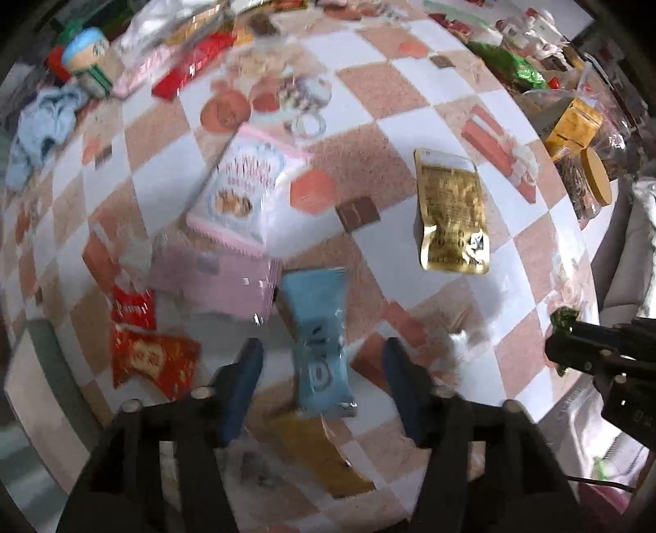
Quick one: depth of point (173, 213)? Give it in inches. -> 6.8 in
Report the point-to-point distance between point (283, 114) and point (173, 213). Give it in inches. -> 4.8 in
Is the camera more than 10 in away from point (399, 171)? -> no
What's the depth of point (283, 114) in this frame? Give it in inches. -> 7.0 in
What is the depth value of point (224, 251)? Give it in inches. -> 6.7 in
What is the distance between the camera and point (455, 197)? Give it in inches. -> 6.9 in
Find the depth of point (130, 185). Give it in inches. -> 6.7 in
